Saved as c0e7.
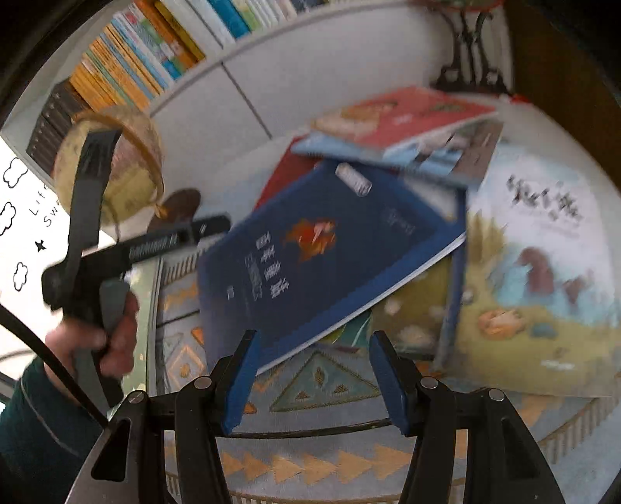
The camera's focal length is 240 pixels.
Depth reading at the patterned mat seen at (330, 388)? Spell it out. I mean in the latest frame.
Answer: sixteen centimetres
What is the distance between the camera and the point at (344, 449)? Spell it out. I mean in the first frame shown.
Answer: thirteen centimetres
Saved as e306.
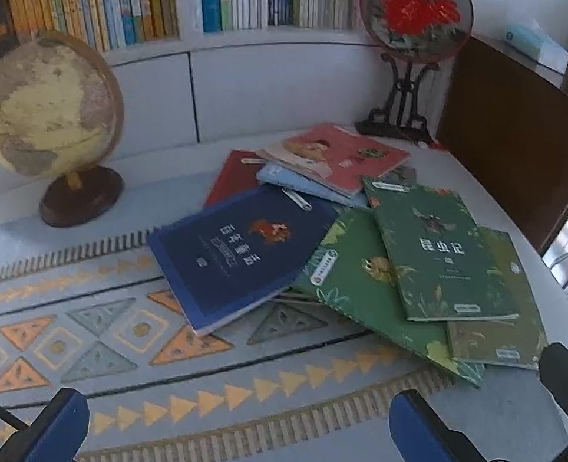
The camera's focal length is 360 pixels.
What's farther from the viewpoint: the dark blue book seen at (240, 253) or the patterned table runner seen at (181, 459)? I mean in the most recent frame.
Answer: the dark blue book
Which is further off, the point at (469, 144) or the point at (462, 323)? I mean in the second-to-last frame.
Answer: the point at (469, 144)
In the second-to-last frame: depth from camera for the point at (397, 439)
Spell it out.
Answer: twelve centimetres
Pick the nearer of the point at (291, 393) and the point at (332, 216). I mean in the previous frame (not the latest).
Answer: the point at (291, 393)
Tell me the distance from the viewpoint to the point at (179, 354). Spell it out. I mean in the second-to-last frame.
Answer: twenty-two centimetres
